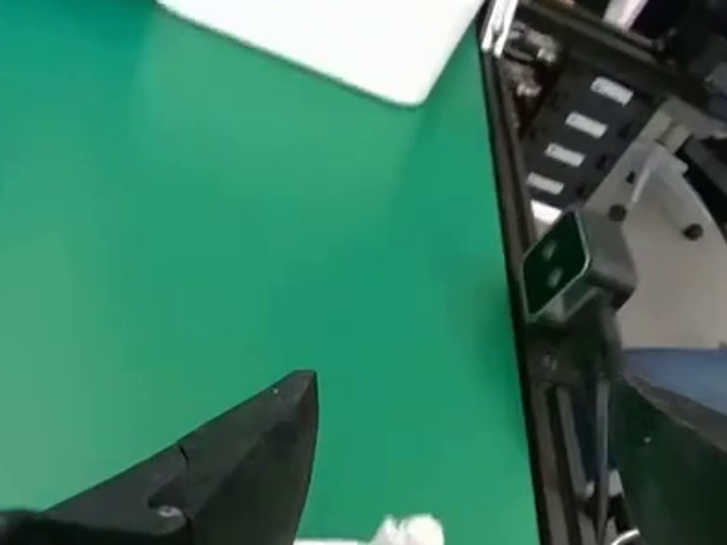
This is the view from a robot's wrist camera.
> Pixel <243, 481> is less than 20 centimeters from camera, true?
yep
